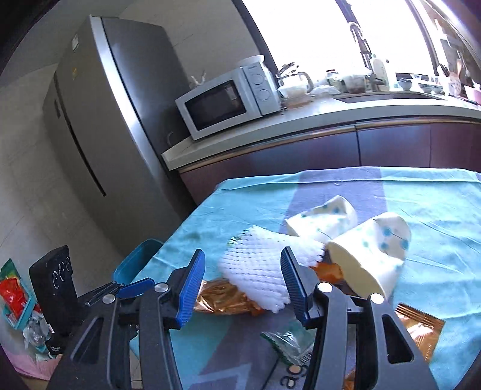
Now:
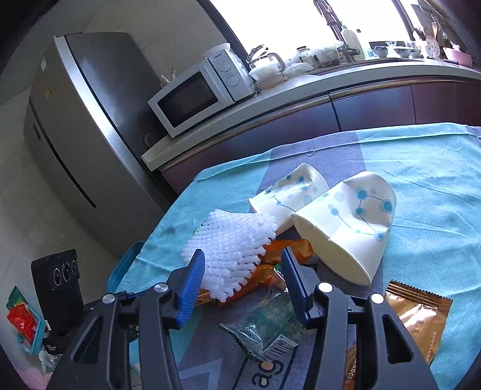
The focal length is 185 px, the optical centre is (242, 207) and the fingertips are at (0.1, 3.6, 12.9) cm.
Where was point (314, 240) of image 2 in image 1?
[346, 265]
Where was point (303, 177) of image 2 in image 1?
[339, 209]
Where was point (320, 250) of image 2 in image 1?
[350, 275]
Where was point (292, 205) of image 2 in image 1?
[329, 233]
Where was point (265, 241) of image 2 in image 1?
[313, 263]
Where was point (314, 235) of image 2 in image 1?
[348, 262]
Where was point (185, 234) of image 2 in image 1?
[213, 243]
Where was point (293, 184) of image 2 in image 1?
[329, 214]
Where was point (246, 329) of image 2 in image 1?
[284, 337]
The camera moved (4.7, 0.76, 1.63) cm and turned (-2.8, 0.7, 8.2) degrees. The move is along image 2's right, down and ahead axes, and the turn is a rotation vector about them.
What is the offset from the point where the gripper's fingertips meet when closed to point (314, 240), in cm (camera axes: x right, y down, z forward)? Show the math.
Match in image 1: (346, 265)
Lens distortion: too large to triangulate
Estimated depth ≈ 14.0 cm
Right of the camera ≈ 5.8 cm
Down from the camera ≈ 2.6 cm
From the fingertips = (right, down, depth) − fingertips = (5.8, 2.6, 14.0) − (0.1, 3.6, 12.9) = (5.7, -1.0, 1.1) cm
Between the fingers? no
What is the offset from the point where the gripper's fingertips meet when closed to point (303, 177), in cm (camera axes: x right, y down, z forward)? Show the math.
Match in image 1: (339, 209)
Lens distortion: too large to triangulate
Estimated depth ≈ 18.0 cm
Right of the camera ≈ 6.3 cm
Down from the camera ≈ -3.1 cm
From the fingertips = (right, down, depth) − fingertips = (6.3, -3.1, 18.0) − (0.1, 3.6, 12.9) = (6.2, -6.7, 5.1) cm
Between the fingers? no
